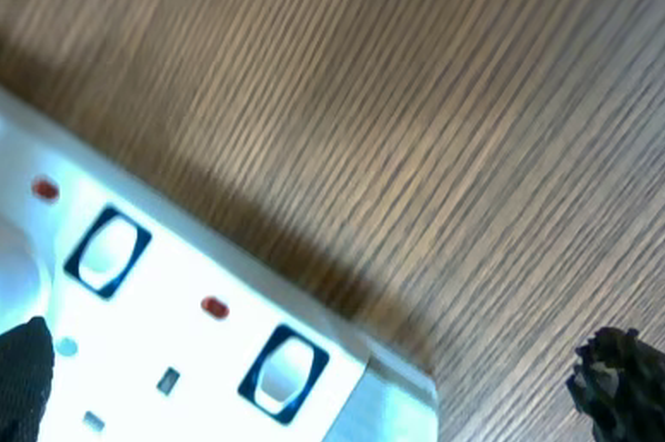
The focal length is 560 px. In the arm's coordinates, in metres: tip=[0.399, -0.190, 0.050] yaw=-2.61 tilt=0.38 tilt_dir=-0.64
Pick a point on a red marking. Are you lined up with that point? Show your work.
Red marking: at (213, 305)
Going straight down, the gripper lands at: (354, 258)
Offset right in the image ≈ -0.034 m
Offset up in the image ≈ -0.008 m
Image right, in the arm's axes = (cos(yaw), sin(yaw)) = (cos(-2.61), sin(-2.61)) = (-0.862, -0.507)
Image up, in the arm's axes = (-sin(yaw), cos(yaw)) = (0.507, -0.862)
Move = offset right × image right + offset up × image up = -0.034 × (-0.862, -0.507) + (-0.008) × (0.507, -0.862) = (0.025, 0.024) m
Goal = tip + move = (0.399, -0.190) + (0.025, 0.024) = (0.424, -0.166) m
Distance to move = √(0.025² + 0.024²) = 0.035 m
Lined up (within 0.02 m)? 0.035 ≥ 0.02, so no
